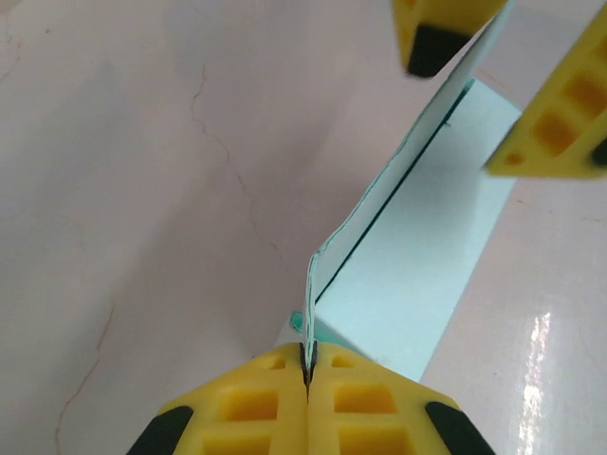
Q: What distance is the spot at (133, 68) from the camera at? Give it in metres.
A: 0.335 metres
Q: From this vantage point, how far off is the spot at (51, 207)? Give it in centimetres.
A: 26.3 centimetres
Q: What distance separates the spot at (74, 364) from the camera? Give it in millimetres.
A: 213 millimetres
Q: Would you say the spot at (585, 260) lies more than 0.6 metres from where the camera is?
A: no
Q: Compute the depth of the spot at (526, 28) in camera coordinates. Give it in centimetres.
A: 38.6 centimetres
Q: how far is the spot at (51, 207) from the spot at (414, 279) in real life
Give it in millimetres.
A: 260 millimetres
